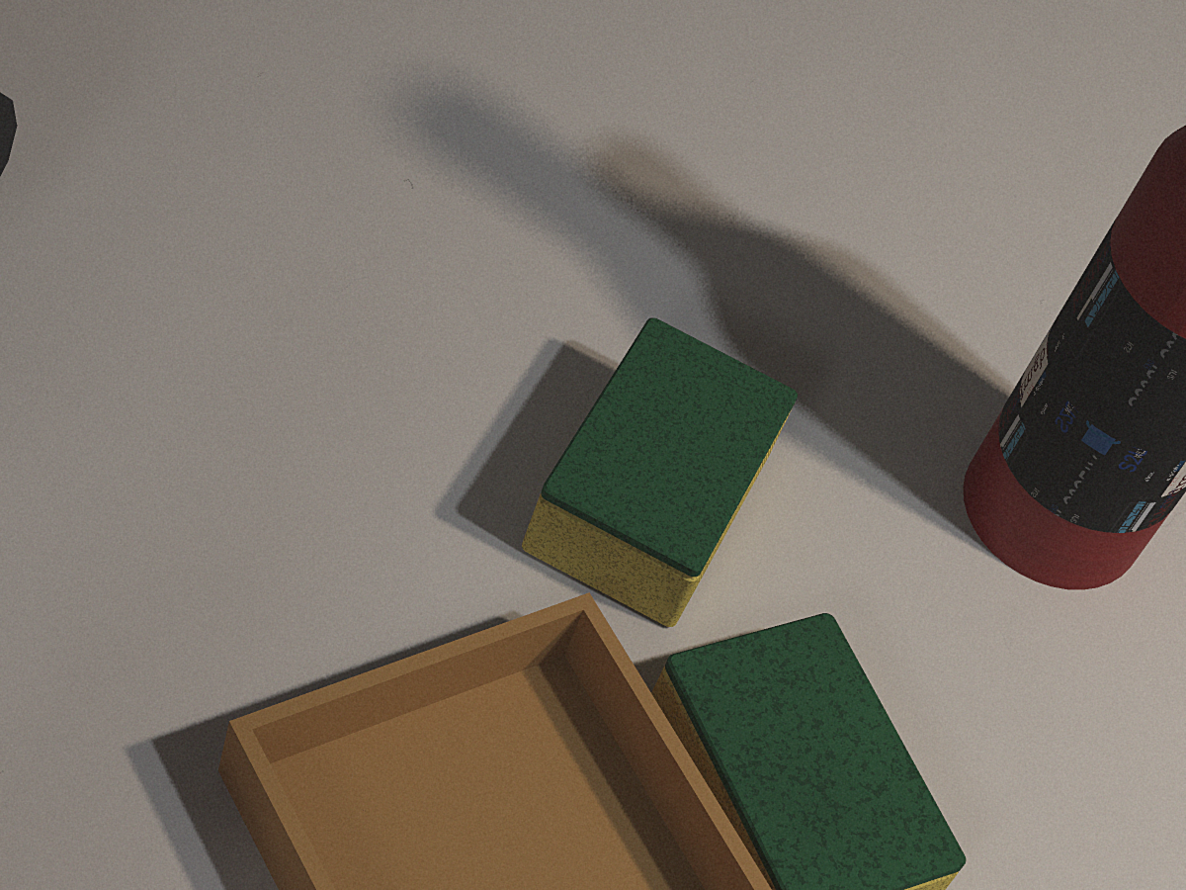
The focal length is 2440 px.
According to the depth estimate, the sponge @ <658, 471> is 894 mm from the camera.
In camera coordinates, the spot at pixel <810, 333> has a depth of 1009 mm.
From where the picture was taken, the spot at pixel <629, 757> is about 860 mm away.
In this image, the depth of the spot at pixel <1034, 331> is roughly 1039 mm.
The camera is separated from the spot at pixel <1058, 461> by 910 mm.
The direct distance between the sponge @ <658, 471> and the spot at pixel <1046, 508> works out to 153 mm.
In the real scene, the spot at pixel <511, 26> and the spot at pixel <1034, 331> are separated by 265 mm, point to point.
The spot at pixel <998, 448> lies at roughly 943 mm from the camera.
